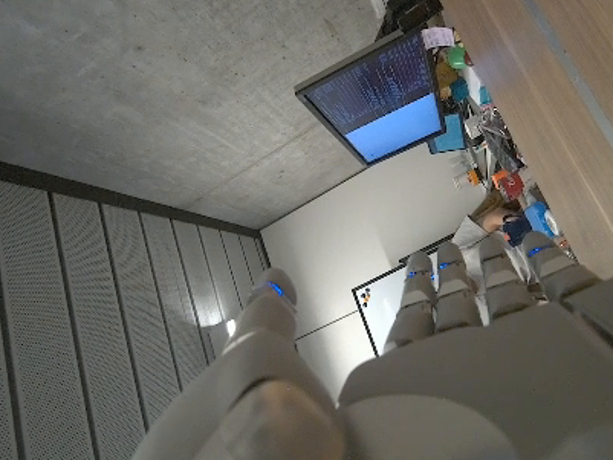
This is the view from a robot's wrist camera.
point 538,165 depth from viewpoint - 1.5 ft
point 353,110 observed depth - 3.5 ft
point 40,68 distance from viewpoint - 4.1 ft
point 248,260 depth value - 8.5 ft
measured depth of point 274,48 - 4.6 ft
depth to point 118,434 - 4.6 ft
